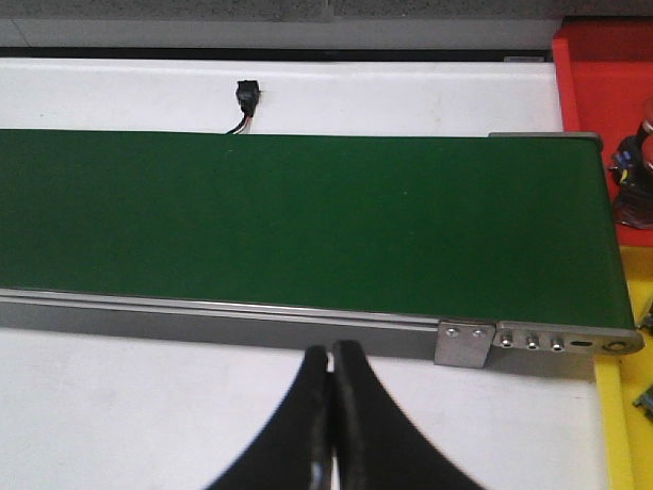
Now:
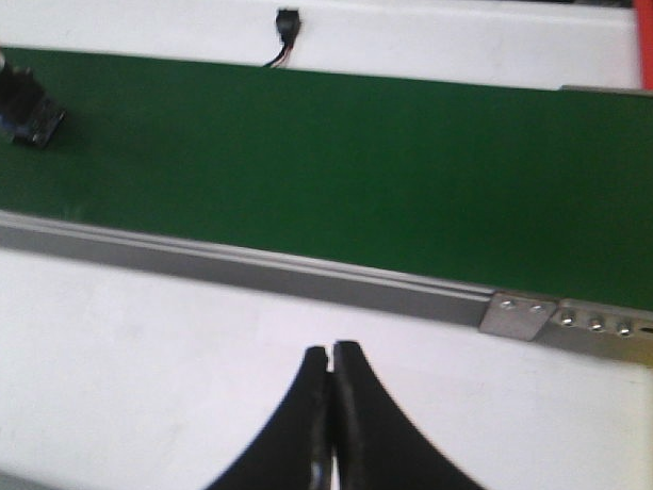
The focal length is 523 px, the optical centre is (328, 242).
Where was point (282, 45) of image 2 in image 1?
[243, 113]
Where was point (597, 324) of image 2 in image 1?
[531, 342]
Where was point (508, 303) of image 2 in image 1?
[452, 330]
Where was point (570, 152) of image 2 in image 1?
[498, 193]
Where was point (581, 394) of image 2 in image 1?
[533, 414]
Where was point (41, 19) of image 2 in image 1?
[14, 103]
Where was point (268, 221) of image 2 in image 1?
[231, 273]
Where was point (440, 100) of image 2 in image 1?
[381, 154]
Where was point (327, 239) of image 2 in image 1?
[285, 285]
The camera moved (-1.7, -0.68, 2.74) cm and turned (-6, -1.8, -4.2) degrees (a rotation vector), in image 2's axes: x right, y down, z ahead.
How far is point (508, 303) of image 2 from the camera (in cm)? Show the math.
Same point in image 1: (452, 330)
Lens distortion: small
With the camera's turn undone = (452, 330) rotated by (6, 1.8, 4.2) degrees = (463, 284)
Shift in x = 463 - 508 = -45 px
Pixels from centre = 463 - 328 = 135 px
Depth = (focal length · move right - pixels from centre · move ahead) / shift = (523 · (-1.7) - 135 · 2.74) / (-45) = (-889.1 - 369.9) / (-45) = -1259 / (-45) = 28.0 cm
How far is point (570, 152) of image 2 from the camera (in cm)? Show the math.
Same point in image 1: (498, 193)
Lens distortion: small
With the camera's turn undone = (498, 193) rotated by (6, 1.8, 4.2) degrees = (524, 150)
Shift in x = 524 - 570 = -46 px
Pixels from centre = 524 - 328 = 196 px
Depth = (focal length · move right - pixels from centre · move ahead) / shift = (523 · (-1.7) - 196 · 2.74) / (-46) = (-889.1 - 537.04) / (-46) = -1426.14 / (-46) = 31.0 cm
